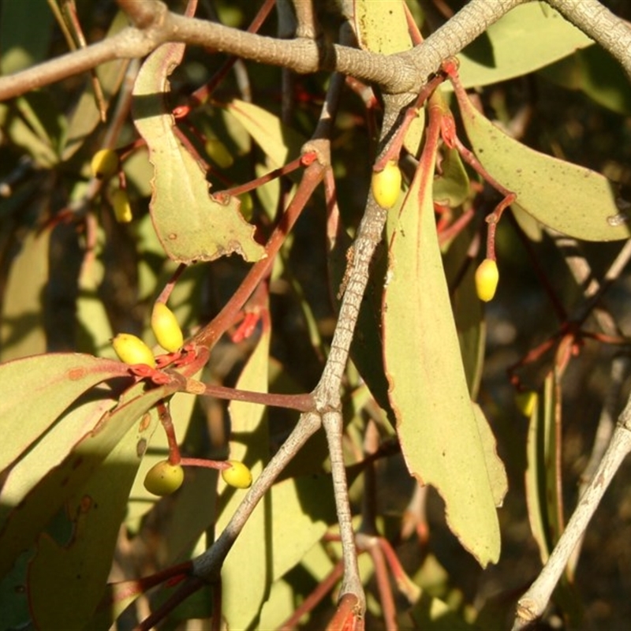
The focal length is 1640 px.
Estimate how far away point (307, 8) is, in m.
0.361
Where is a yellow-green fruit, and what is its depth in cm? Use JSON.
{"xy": [386, 184], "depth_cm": 31.5}
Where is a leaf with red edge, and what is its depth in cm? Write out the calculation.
Position in the image: (433, 373)
Opposite edges: (423, 152), (480, 562)
Size in the image = √((480 - 423)² + (562 - 152)²) = 414 px
Real size ≈ 8.0 cm
Distance from the camera = focal length × real size / size in the image = 1640 × 8.0 / 414 = 31.7 cm
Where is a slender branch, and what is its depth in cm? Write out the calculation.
Position in the image: (254, 496)
Opposite edges: (199, 576), (314, 412)
Size in the image = √((314 - 199)² + (576 - 412)²) = 200 px
Real size ≈ 3.9 cm
Distance from the camera = focal length × real size / size in the image = 1640 × 3.9 / 200 = 32.0 cm
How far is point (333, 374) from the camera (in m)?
0.319
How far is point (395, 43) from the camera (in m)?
0.344
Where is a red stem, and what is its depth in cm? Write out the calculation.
Position in the image: (264, 263)
Opposite edges: (206, 346), (322, 166)
Size in the image = √((322 - 206)² + (346 - 166)²) = 214 px
Real size ≈ 4.5 cm
Distance from the camera = focal length × real size / size in the image = 1640 × 4.5 / 214 = 34.5 cm
